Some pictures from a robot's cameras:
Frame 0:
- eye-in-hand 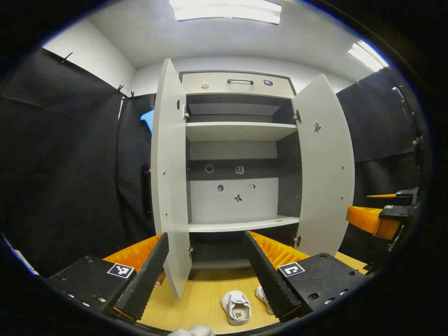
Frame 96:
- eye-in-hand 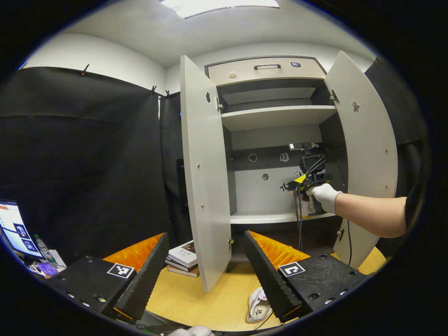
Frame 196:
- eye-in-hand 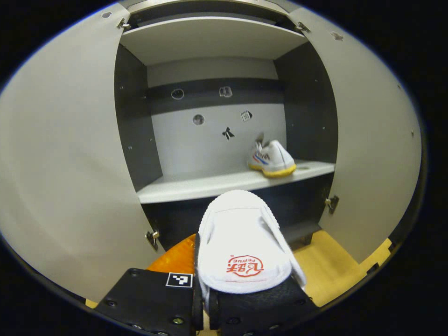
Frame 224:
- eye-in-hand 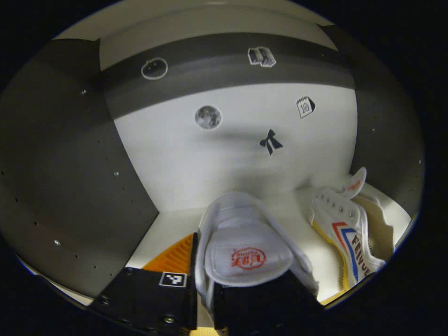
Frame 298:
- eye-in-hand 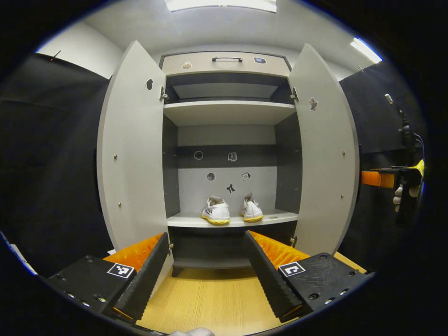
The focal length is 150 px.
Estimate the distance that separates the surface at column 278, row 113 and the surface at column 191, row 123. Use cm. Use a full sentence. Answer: The distance of the surface at column 278, row 113 from the surface at column 191, row 123 is about 38.7 cm.
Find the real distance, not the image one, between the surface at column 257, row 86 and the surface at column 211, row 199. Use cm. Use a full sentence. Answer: Going straight from the surface at column 257, row 86 to the surface at column 211, row 199 covers 58.2 cm.
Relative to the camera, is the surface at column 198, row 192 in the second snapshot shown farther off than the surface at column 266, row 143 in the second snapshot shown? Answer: no
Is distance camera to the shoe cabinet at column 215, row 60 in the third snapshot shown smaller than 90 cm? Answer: yes
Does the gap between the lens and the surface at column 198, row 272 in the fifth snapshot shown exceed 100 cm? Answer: no
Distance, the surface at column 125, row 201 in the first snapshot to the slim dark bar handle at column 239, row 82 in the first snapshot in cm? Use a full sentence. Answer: The real-world distance between the surface at column 125, row 201 in the first snapshot and the slim dark bar handle at column 239, row 82 in the first snapshot is approximately 109.9 cm.
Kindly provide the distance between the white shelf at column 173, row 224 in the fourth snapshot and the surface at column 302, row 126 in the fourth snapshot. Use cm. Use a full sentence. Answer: From the white shelf at column 173, row 224 in the fourth snapshot to the surface at column 302, row 126 in the fourth snapshot it is 31.0 cm.
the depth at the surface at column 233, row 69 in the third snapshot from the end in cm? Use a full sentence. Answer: The range from the camera to the surface at column 233, row 69 in the third snapshot from the end is 42.0 cm.
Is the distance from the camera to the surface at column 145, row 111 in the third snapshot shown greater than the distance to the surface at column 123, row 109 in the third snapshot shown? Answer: yes
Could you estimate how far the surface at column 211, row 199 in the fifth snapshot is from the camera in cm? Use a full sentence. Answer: The estimated depth of the surface at column 211, row 199 in the fifth snapshot from the camera is 54.7 cm.
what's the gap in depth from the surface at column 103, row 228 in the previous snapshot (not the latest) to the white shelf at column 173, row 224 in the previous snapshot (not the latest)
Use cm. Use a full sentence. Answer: The range offset of the white shelf at column 173, row 224 in the previous snapshot (not the latest) beyond the surface at column 103, row 228 in the previous snapshot (not the latest) is 12.1 cm.
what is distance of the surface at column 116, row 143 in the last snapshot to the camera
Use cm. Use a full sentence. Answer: The depth at the surface at column 116, row 143 in the last snapshot is 21.8 cm.
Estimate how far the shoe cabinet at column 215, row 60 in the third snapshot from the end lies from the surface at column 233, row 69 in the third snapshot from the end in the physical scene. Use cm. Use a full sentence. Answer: The surface at column 233, row 69 in the third snapshot from the end and the shoe cabinet at column 215, row 60 in the third snapshot from the end sit about 7.4 cm from each other.
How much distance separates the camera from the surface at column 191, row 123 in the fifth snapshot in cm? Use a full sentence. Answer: The camera is separated from the surface at column 191, row 123 in the fifth snapshot by 65.0 cm.
